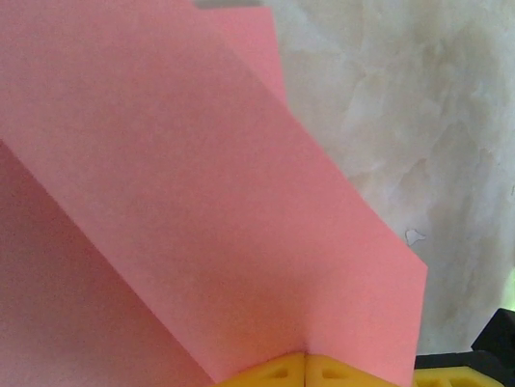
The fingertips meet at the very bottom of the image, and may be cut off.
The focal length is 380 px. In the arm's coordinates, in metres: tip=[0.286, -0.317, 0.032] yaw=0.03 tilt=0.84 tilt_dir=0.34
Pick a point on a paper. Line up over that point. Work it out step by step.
Paper: at (193, 193)
Spot straight below the gripper: (260, 348)
Offset right in the image ≈ -0.024 m
Offset up in the image ≈ 0.046 m
Image right, in the arm's axes = (cos(yaw), sin(yaw)) = (cos(0.03), sin(0.03)) = (1.000, 0.030)
Image up, in the arm's axes = (-sin(yaw), cos(yaw)) = (-0.030, 1.000)
Move = offset right * image right + offset up * image up = -0.024 * (1.000, 0.030) + 0.046 * (-0.030, 1.000) = (-0.025, 0.045) m
New position = tip + move = (0.286, -0.317) + (-0.025, 0.045) = (0.261, -0.272) m
Length of the move = sqrt((-0.025)^2 + 0.045^2) = 0.051 m
Lined up already (within 0.02 m)? 0.051 >= 0.02, so no
